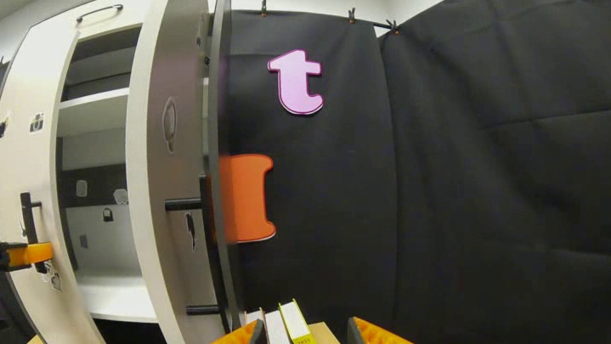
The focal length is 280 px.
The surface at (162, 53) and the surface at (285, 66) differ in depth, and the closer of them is the surface at (162, 53).
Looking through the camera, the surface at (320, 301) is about 45 cm away.
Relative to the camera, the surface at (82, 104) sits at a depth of 16 cm.
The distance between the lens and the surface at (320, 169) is 48 cm.
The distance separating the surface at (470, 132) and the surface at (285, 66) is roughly 34 cm.
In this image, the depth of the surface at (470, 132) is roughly 36 cm.
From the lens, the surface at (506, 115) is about 29 cm away.
